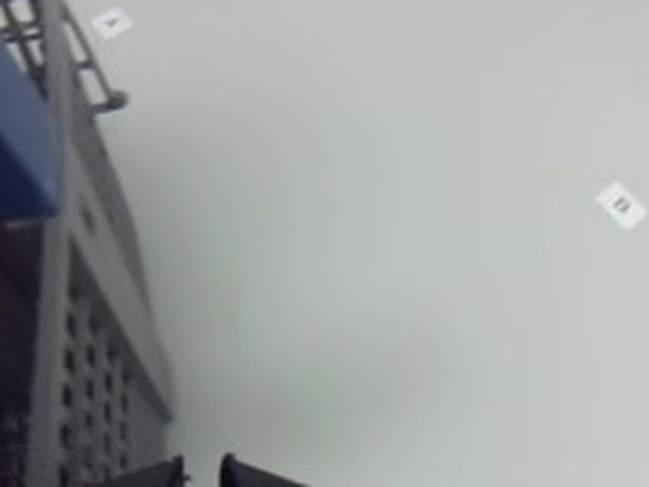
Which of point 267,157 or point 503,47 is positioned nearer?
point 267,157

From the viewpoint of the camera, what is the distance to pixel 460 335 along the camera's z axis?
0.736 feet

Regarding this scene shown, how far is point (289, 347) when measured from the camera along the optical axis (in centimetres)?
22.2

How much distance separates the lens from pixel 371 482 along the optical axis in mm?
200

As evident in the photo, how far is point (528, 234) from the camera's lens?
0.804 feet

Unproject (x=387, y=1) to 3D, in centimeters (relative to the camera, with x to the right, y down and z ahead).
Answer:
(3.1, -11.1, 30.8)

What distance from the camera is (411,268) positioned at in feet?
0.778

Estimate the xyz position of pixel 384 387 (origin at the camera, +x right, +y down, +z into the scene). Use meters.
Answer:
(0.019, 0.045, 0.215)

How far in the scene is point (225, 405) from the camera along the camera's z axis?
21.1cm

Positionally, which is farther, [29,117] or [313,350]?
[313,350]

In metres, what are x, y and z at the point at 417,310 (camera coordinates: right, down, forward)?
(0.031, 0.022, 0.229)

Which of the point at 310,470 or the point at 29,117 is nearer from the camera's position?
the point at 29,117

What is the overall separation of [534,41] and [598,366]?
151 millimetres

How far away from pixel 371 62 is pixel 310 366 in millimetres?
136

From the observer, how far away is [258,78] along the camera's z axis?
281mm

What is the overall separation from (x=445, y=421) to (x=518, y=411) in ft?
0.081

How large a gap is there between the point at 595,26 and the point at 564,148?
0.275 ft

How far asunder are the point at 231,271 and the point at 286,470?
71 millimetres

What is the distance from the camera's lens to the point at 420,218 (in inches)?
9.73

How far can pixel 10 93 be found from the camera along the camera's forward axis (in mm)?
105

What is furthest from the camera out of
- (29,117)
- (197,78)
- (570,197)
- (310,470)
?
(197,78)

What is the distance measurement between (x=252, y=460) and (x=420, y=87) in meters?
0.163

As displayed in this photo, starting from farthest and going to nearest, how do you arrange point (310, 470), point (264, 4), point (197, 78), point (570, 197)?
point (264, 4), point (197, 78), point (570, 197), point (310, 470)
